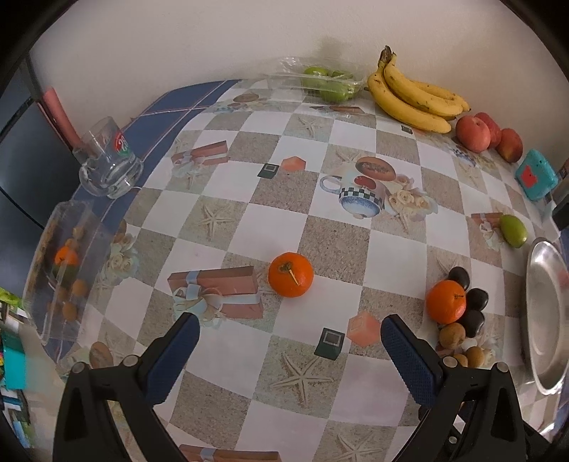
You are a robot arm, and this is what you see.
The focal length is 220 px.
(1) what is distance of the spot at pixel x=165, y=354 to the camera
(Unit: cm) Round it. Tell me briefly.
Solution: About 7 centimetres.
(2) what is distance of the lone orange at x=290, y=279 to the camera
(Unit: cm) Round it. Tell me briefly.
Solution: About 16 centimetres.
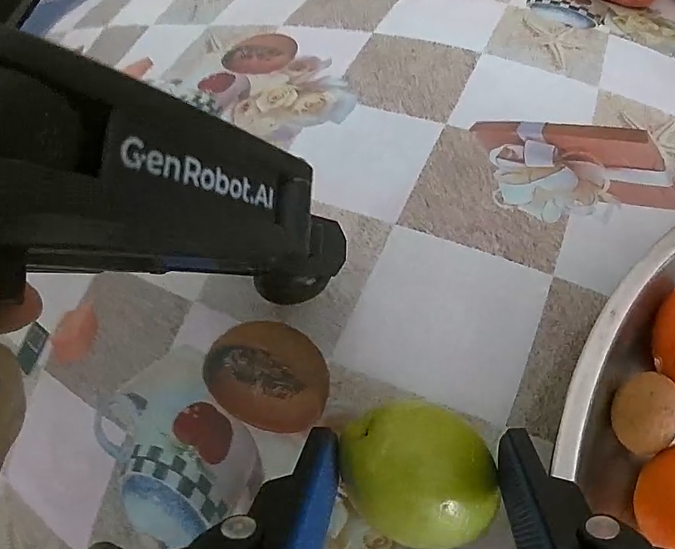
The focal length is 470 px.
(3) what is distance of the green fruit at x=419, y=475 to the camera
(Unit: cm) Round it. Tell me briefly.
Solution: About 11 centimetres.
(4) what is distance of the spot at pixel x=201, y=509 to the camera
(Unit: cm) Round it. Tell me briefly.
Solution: About 15 centimetres.
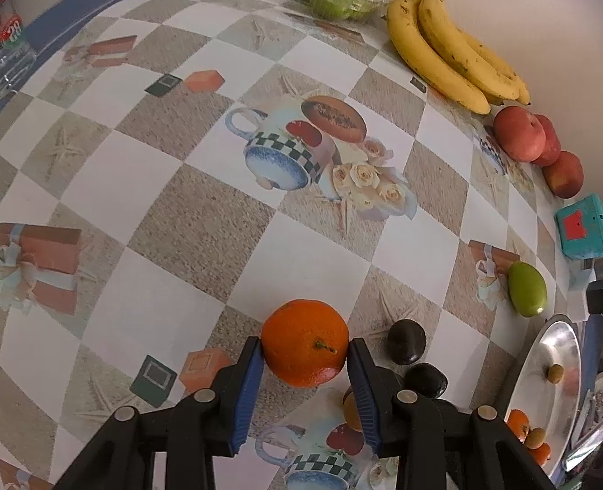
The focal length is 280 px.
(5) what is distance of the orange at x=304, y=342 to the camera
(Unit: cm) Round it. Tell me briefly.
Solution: About 10 centimetres.
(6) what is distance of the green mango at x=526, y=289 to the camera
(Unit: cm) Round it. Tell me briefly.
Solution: About 17 centimetres.
